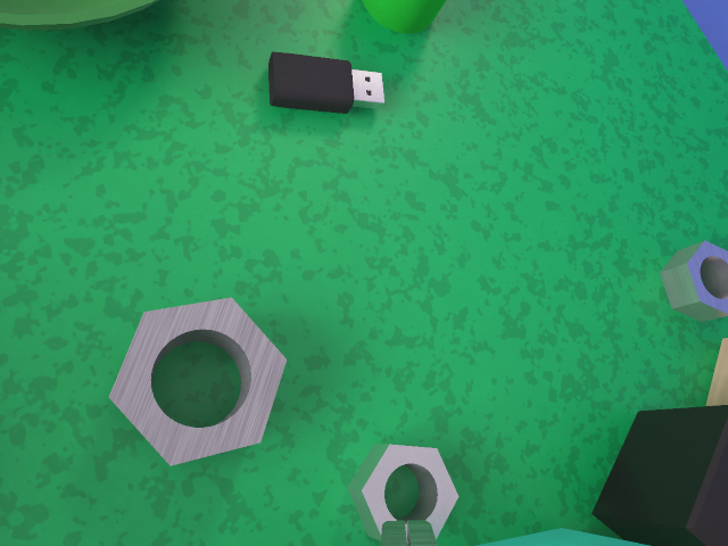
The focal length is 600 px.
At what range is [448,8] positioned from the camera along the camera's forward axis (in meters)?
0.24

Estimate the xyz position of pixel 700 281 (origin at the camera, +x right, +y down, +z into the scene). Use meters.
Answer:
(0.126, 0.003, 0.226)

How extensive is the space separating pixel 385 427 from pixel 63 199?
11.6 centimetres

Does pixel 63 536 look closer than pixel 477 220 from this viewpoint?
Yes

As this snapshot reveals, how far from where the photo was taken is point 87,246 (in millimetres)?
172

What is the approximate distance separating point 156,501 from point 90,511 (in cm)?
1.6

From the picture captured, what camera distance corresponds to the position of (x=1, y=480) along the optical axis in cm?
15.1

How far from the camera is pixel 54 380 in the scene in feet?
0.53

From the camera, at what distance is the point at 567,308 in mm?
220

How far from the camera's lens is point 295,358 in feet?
0.60

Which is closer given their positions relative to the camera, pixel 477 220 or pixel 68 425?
pixel 68 425

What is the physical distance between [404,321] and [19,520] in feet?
0.39

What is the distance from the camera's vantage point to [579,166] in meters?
0.24

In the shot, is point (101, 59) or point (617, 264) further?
point (617, 264)

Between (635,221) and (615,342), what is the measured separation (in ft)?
0.17

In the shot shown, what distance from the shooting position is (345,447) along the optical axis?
7.12 inches

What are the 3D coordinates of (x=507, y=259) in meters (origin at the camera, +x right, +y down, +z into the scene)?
(0.052, -0.005, 0.217)
